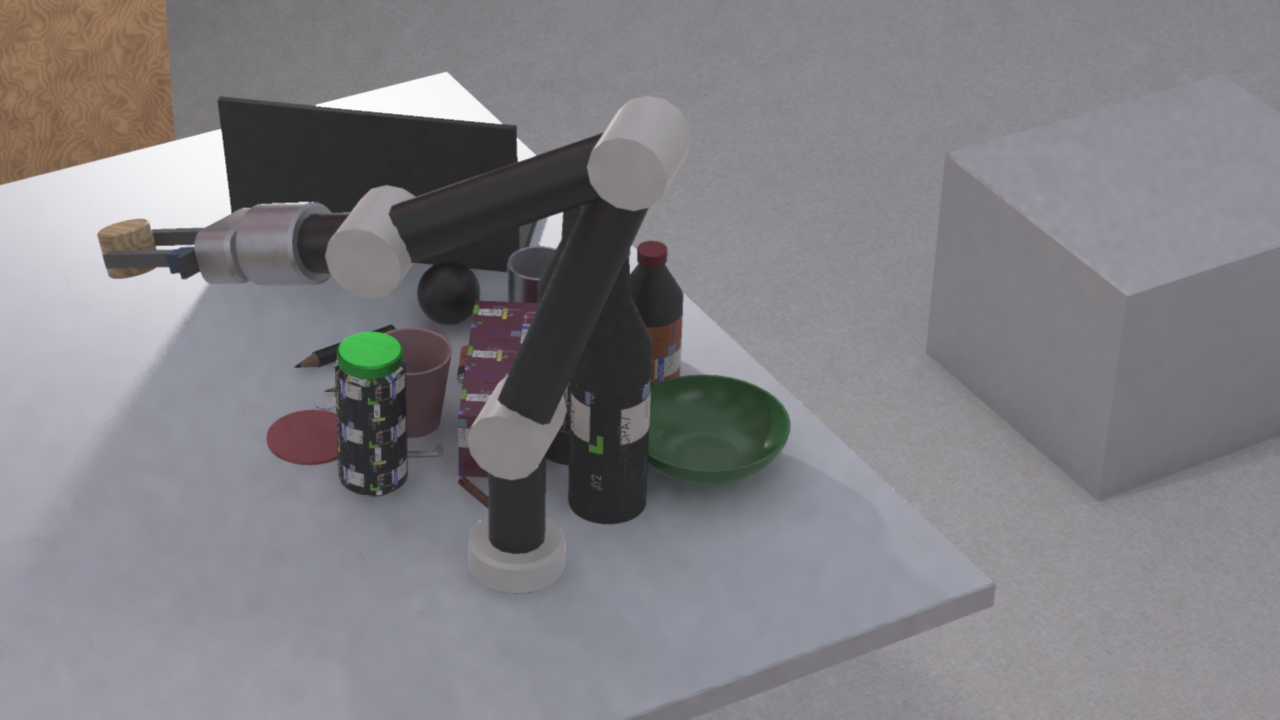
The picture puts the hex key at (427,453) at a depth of 3.0 meters.
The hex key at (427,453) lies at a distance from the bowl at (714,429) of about 0.3 meters.
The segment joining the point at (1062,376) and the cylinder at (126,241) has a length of 2.0 meters.
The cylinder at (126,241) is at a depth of 2.7 meters.
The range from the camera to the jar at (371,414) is 2.8 meters.
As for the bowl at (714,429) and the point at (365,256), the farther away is the bowl at (714,429).
